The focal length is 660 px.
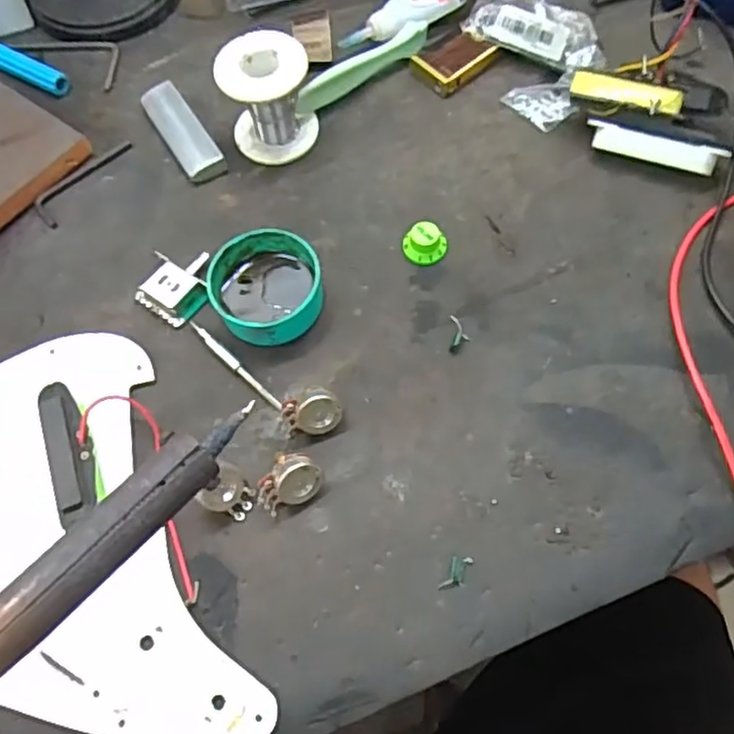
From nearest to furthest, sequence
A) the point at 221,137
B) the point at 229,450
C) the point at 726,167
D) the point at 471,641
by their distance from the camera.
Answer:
the point at 471,641, the point at 229,450, the point at 726,167, the point at 221,137

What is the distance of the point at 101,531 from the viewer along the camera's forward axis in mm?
177

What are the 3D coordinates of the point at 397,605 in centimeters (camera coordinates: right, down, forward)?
(1.4, 11.2, 31.1)

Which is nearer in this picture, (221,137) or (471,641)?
(471,641)

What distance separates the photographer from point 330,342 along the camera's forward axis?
37.0cm

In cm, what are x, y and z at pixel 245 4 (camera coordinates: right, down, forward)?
(-8.7, -25.9, 47.4)

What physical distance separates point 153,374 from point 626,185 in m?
0.30

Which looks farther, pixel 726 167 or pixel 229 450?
pixel 726 167

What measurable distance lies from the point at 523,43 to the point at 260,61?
0.565ft

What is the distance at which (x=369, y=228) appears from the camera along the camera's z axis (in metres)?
0.40

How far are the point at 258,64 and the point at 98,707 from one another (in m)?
0.34

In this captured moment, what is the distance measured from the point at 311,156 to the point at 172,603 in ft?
0.91

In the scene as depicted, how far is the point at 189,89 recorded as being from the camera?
0.45 meters

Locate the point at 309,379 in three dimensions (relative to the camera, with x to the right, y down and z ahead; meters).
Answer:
(-0.031, 0.007, 0.363)

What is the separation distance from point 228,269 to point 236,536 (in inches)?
5.75

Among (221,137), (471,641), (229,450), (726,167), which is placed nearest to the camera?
(471,641)

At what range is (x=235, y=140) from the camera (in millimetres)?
429

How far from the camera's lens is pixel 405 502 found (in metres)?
0.33

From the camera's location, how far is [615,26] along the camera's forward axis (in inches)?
17.74

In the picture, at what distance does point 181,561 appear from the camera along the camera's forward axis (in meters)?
0.32

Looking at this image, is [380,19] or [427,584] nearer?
[427,584]

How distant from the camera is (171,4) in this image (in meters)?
0.49

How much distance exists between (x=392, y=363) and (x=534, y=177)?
15.3cm
